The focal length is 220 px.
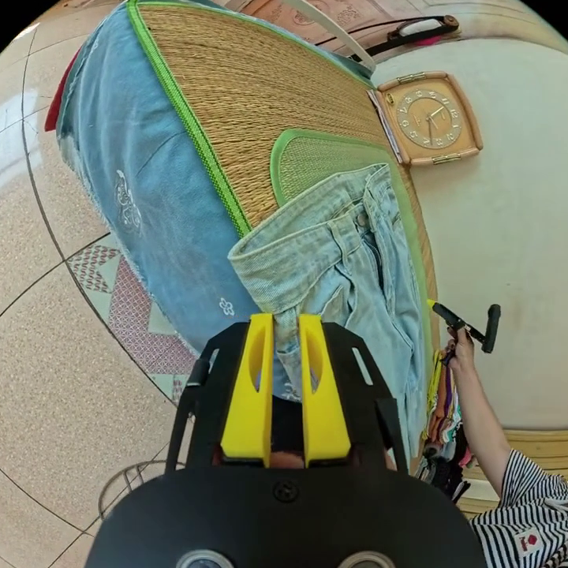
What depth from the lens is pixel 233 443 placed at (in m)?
0.06

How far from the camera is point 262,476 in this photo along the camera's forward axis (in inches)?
1.67

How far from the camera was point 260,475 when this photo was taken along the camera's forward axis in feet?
0.14

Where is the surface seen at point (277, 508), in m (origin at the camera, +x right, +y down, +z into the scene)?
(-0.002, 0.052, 0.035)

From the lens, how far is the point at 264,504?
0.116 feet

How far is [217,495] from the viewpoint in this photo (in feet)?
0.12

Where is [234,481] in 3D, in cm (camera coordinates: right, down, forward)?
(-1.3, 4.9, 4.1)

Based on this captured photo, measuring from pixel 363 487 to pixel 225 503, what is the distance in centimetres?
3.6

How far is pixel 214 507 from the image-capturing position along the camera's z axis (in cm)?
3.4

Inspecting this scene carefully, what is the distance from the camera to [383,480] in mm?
39

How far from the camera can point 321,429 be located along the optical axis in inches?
2.37

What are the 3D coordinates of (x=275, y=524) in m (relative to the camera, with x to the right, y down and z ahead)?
(-0.002, 0.054, 0.031)

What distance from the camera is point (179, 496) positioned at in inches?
1.38
